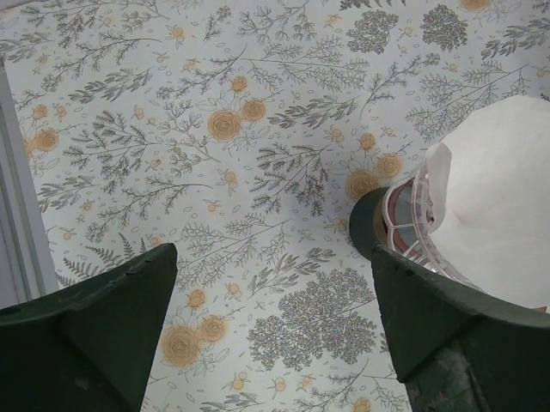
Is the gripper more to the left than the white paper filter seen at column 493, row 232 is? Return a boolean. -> True
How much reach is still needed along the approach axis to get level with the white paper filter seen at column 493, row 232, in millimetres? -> 46 mm.
